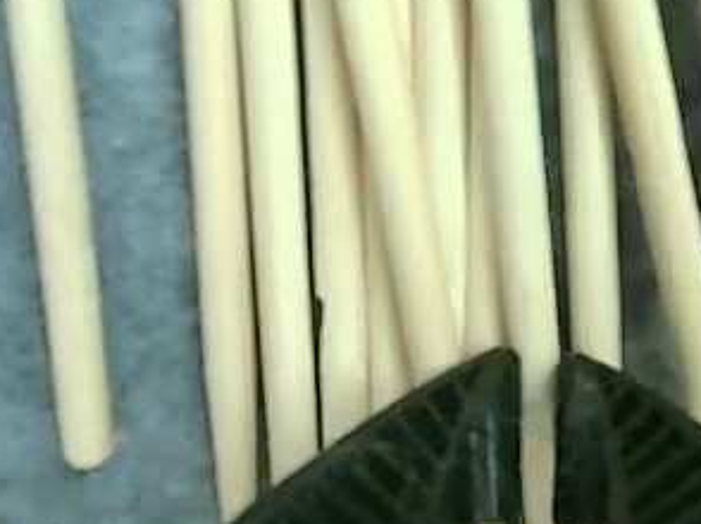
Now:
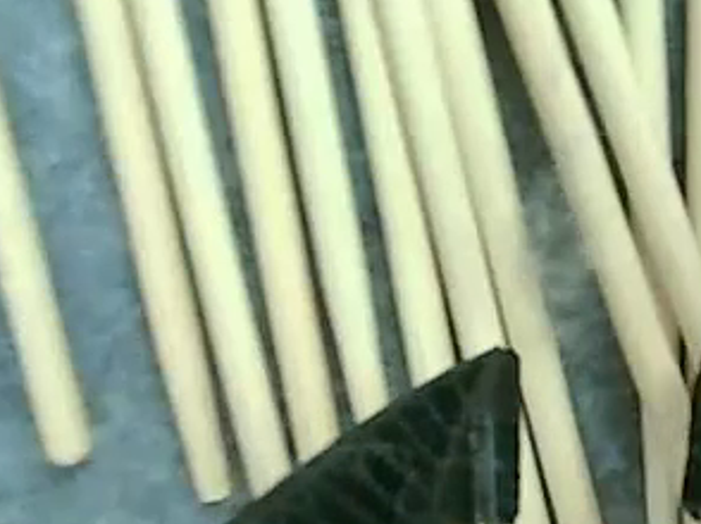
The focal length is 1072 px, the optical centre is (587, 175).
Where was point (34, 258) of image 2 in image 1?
[79, 247]
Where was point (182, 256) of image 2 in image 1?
[242, 269]
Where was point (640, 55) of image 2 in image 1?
out of view
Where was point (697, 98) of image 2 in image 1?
out of view
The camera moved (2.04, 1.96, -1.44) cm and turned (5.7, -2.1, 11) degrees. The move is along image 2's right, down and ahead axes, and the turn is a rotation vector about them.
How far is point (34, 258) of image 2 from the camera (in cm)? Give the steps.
In image 1: (79, 247)
Lens distortion: small
Without the rotation = (79, 247) rotated by (-5.7, 2.1, -11) degrees = (152, 445)
Parallax in y = 445 - 258 = 187 px
Pixels from centre = 445 - 175 = 270 px
Depth = (focal length · move down - pixels from centre · move ahead) / parallax = (1072 · 1.96 - 270 · (-1.44)) / 187 = (2101.12 - (-388.8)) / 187 = 2489.92 / 187 = 13.3 cm
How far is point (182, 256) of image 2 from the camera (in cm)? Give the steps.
In image 1: (242, 269)
Lens distortion: small
Without the rotation = (242, 269) rotated by (-5.7, 2.1, -11) degrees = (314, 437)
Parallax in y = 437 - 256 = 181 px
Pixels from centre = 437 - 175 = 262 px
Depth = (focal length · move down - pixels from centre · move ahead) / parallax = (1072 · 1.96 - 262 · (-1.44)) / 181 = (2101.12 - (-377.28)) / 181 = 2478.4 / 181 = 13.7 cm
